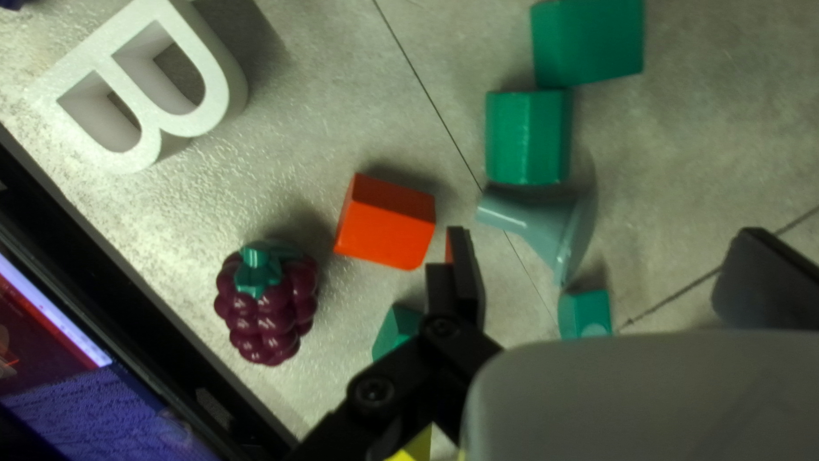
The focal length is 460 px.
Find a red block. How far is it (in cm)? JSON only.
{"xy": [385, 224], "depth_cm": 20.3}
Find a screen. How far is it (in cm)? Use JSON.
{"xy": [85, 401], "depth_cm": 26.4}
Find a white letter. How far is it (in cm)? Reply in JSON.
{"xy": [140, 81], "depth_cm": 17.4}
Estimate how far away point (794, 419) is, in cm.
6.6
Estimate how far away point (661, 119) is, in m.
0.24
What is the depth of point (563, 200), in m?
0.22
